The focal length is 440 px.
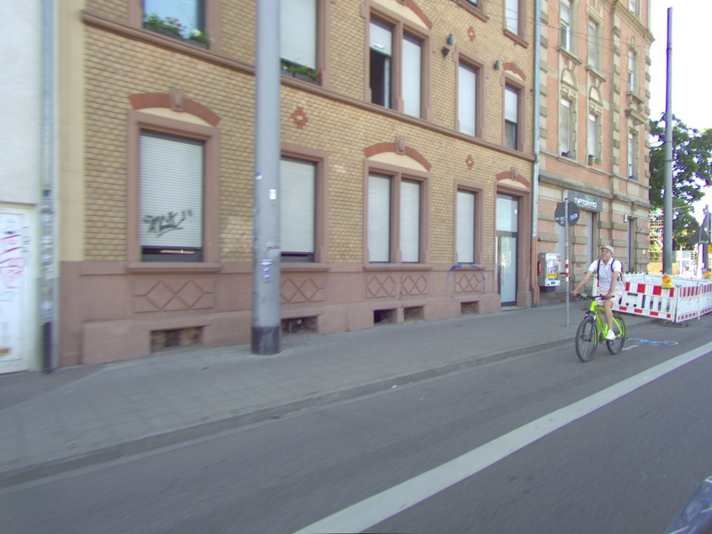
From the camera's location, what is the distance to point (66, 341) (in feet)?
19.6

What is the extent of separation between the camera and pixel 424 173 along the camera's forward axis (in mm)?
10417

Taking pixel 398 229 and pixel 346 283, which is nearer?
pixel 346 283

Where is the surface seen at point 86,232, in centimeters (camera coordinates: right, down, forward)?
(-368, -45, 611)

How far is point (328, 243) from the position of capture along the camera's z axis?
8.66 metres

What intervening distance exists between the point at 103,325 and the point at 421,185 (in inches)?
284

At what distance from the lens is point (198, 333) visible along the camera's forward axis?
286 inches

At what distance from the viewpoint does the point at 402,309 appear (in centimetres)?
990

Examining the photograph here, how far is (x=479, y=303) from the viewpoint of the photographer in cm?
1192

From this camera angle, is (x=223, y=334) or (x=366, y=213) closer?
(x=223, y=334)

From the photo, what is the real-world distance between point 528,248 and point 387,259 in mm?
5945

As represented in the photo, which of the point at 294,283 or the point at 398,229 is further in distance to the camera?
the point at 398,229

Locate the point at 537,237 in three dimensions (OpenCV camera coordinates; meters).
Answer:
(5.65, -0.87, 13.64)

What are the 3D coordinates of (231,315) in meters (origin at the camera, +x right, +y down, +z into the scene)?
(-2.06, 0.78, 7.38)

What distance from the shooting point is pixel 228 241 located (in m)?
7.38

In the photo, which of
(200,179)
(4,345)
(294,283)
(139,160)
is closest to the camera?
(4,345)

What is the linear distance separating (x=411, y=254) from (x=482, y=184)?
320 centimetres

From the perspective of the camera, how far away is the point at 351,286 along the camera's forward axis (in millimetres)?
9085

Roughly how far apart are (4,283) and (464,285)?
9.31m

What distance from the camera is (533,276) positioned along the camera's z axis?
13652 millimetres

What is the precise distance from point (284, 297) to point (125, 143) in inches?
135

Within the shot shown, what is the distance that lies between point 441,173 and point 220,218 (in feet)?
18.9

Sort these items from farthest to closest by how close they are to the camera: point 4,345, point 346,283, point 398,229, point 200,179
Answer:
point 398,229 → point 346,283 → point 200,179 → point 4,345
